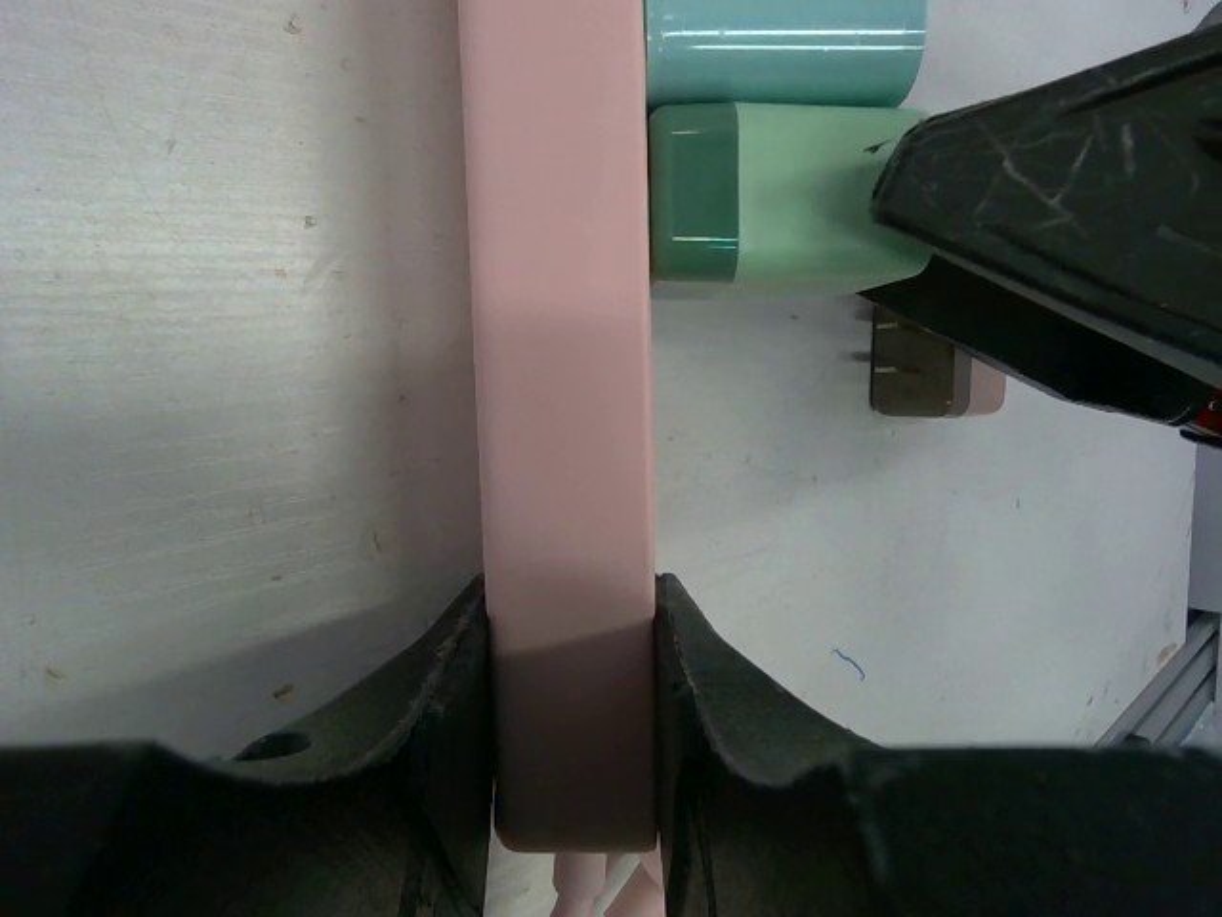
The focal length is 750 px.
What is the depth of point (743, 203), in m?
0.113
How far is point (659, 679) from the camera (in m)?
0.117
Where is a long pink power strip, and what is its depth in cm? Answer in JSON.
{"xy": [554, 67], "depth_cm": 10.5}
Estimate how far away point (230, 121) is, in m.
0.115
